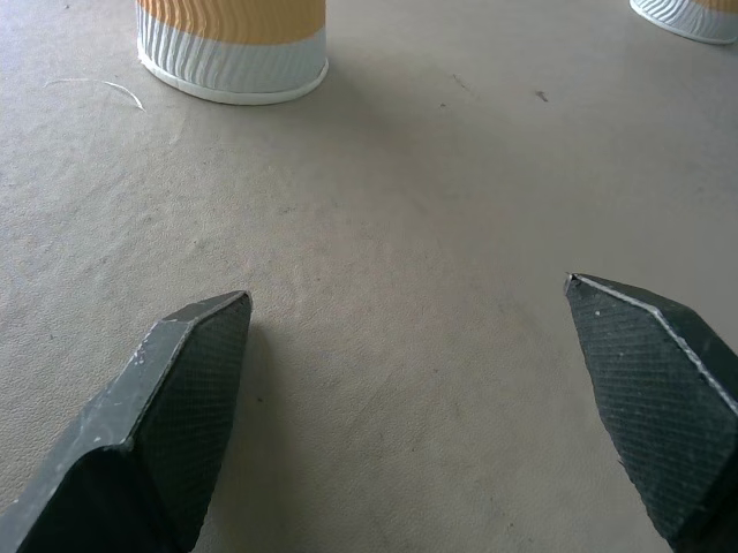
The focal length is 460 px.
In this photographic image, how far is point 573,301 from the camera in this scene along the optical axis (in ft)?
0.322

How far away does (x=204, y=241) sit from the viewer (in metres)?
0.116

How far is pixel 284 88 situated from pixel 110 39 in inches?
2.73

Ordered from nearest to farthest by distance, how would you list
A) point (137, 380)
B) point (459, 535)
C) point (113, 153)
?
point (137, 380) < point (459, 535) < point (113, 153)

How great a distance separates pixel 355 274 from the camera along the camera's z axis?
0.119 metres

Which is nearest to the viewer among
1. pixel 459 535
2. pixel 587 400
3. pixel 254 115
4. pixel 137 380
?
pixel 137 380

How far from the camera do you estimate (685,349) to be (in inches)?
2.58

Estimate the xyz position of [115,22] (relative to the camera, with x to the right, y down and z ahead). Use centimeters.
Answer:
(-9.6, -9.7, 17.1)

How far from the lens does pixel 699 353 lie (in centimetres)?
6.4

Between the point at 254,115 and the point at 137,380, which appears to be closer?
the point at 137,380

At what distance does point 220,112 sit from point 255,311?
0.080 meters

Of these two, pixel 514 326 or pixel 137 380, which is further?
pixel 514 326

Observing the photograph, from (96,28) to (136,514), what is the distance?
6.98 inches

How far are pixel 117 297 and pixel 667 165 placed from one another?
19.9 cm

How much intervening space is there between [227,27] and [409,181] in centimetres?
7.3

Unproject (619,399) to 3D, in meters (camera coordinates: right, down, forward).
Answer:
(0.045, 0.022, 0.080)

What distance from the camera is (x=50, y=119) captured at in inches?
5.20

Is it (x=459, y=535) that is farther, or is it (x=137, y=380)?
(x=459, y=535)

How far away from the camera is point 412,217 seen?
135mm

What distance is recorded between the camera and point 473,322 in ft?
0.379

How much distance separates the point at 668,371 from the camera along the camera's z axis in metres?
0.068

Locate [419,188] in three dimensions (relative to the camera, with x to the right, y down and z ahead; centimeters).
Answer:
(1.6, -2.8, 14.3)

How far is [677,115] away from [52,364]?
0.846ft
